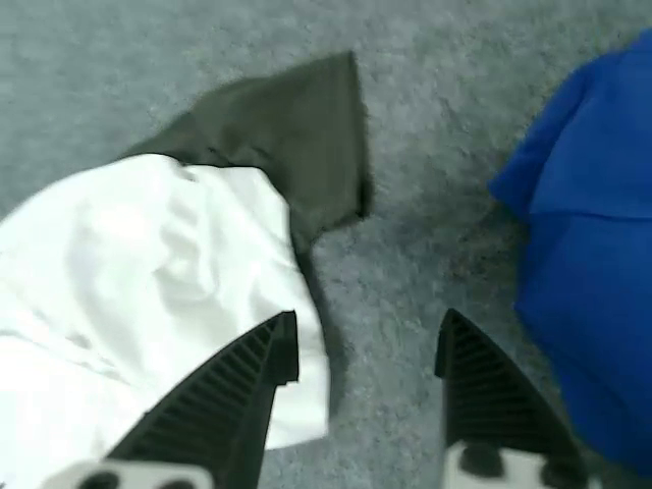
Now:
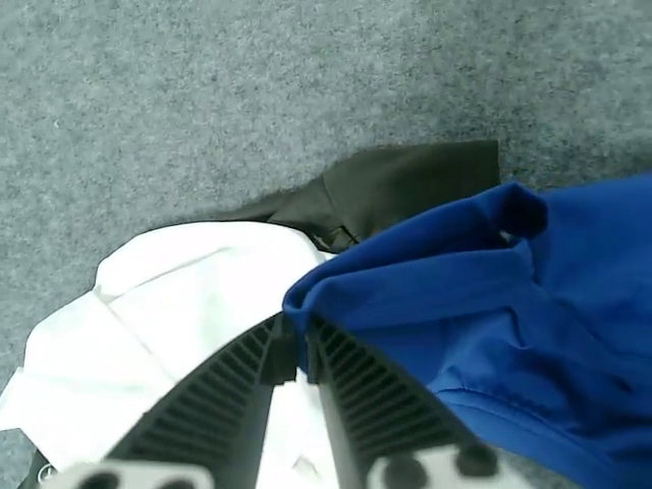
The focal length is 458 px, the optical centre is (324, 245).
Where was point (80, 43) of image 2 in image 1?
out of view
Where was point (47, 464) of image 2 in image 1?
out of view
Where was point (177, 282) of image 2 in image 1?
[63, 228]
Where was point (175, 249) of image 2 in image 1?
[65, 201]
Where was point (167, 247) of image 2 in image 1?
[59, 202]
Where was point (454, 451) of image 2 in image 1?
on the gripper
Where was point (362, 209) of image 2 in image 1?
[228, 129]
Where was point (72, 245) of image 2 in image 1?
out of view
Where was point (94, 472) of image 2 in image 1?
on the gripper
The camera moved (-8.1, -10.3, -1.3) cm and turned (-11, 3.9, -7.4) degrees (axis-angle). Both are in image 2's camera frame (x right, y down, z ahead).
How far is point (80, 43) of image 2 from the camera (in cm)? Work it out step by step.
In image 1: out of view, so can't triangulate
Estimated depth ≈ 31.7 cm
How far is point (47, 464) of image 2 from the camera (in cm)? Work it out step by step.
In image 1: out of view, so can't triangulate
Estimated depth ≈ 26.3 cm
